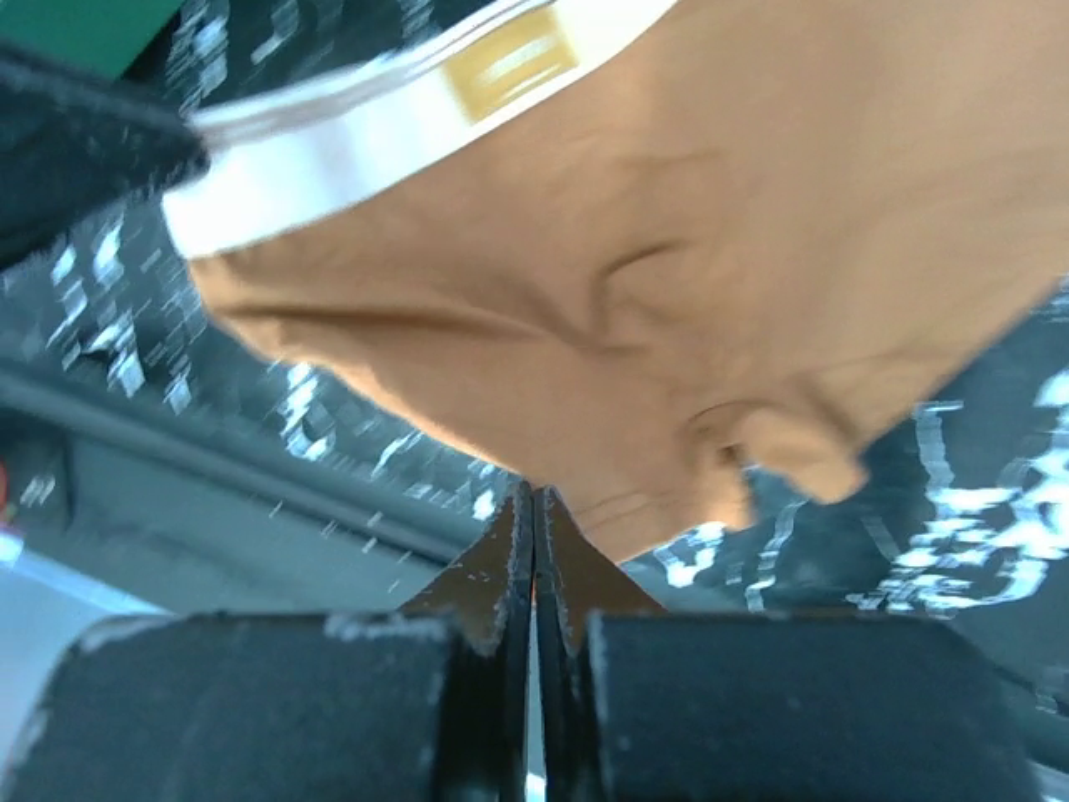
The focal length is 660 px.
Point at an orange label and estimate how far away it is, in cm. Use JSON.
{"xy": [518, 57], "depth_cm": 25.0}
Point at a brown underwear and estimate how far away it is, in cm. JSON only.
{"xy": [710, 266], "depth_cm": 26.5}
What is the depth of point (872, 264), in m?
0.25
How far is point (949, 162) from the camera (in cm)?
23.2
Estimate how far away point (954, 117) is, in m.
0.23
